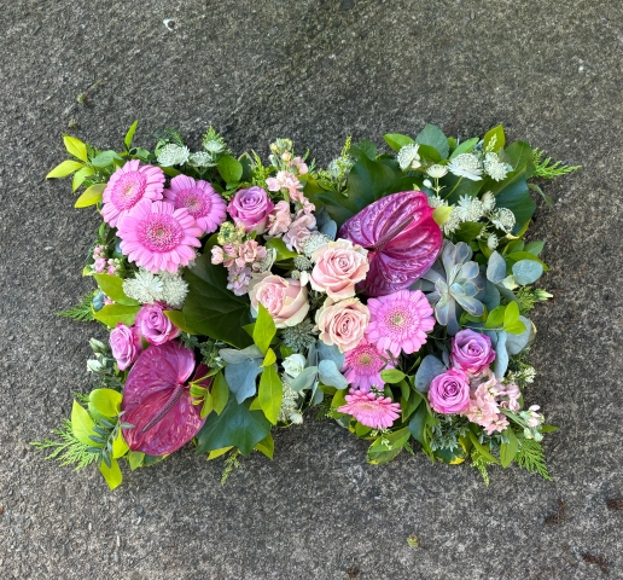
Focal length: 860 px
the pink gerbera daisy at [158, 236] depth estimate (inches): 34.9
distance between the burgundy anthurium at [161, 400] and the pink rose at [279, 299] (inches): 7.1
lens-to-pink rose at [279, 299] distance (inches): 35.2
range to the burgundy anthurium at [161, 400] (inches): 37.4
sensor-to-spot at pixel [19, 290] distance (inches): 44.0
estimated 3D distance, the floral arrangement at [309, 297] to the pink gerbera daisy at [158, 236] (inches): 6.9
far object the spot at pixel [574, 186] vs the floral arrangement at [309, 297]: spot at pixel [574, 186]
